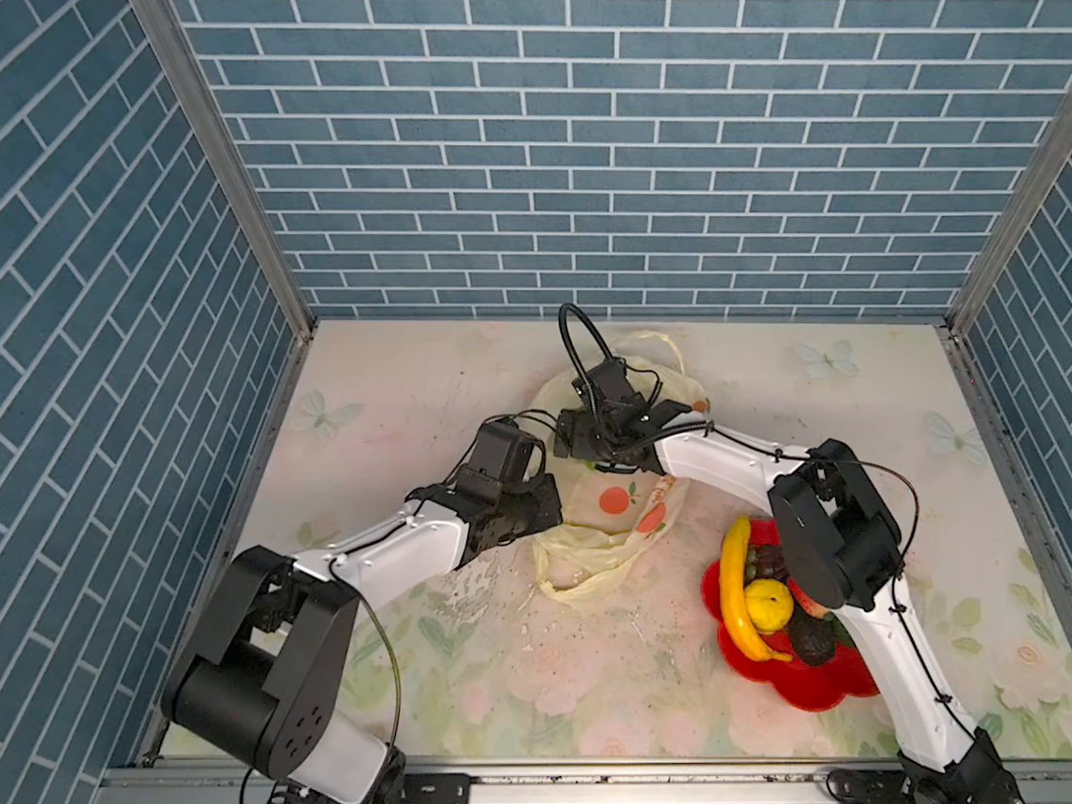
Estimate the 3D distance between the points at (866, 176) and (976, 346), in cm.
41.3
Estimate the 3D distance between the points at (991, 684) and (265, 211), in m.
1.220
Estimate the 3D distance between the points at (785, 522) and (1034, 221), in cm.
79.0
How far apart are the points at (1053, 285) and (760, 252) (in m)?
0.432
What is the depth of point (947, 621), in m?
0.896
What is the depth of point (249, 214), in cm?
106.4
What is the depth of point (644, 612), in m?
0.899
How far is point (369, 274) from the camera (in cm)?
119.5
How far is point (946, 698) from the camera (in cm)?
64.1
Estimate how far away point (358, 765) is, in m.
0.613
